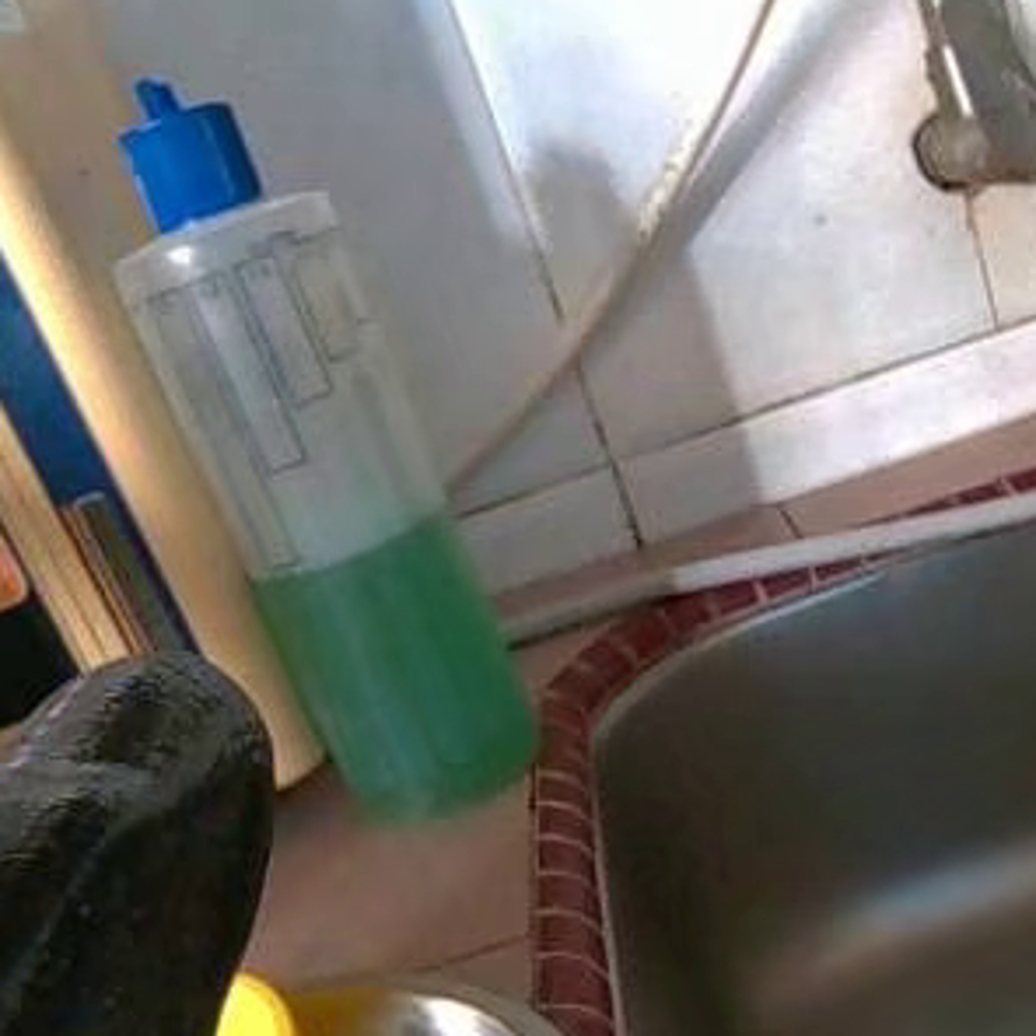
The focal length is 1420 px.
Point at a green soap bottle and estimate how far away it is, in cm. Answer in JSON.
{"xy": [271, 355], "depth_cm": 35.7}
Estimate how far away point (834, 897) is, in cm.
51.4
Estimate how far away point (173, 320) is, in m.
0.355
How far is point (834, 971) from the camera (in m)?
0.507
